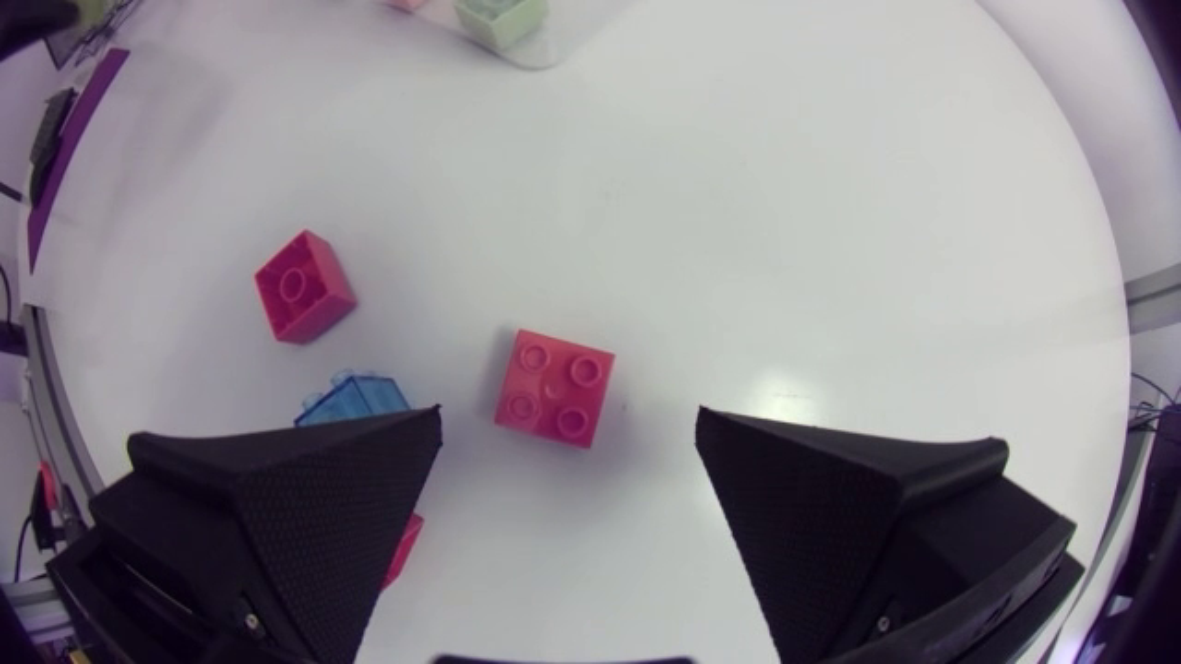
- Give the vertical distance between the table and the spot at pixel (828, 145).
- Roughly 0.000 metres
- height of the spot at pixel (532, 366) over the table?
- Roughly 0.019 metres
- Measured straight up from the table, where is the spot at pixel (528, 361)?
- Roughly 0.019 metres
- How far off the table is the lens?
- Roughly 0.149 metres
